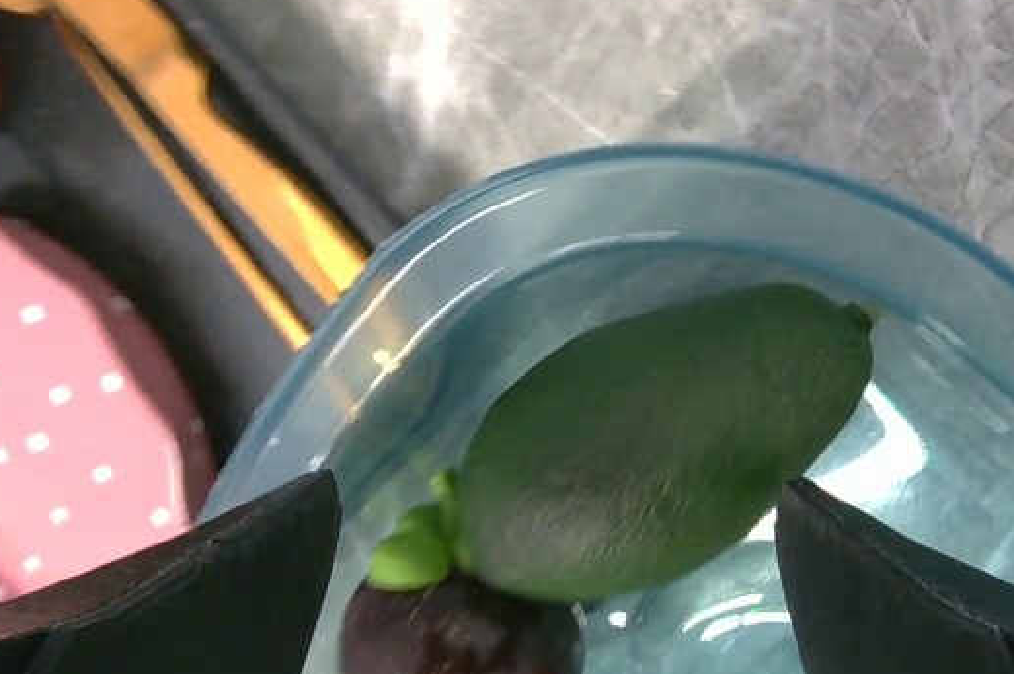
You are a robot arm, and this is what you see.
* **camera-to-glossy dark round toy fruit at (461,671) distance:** 182 mm
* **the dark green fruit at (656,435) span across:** 52 mm
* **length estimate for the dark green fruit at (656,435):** 89 mm
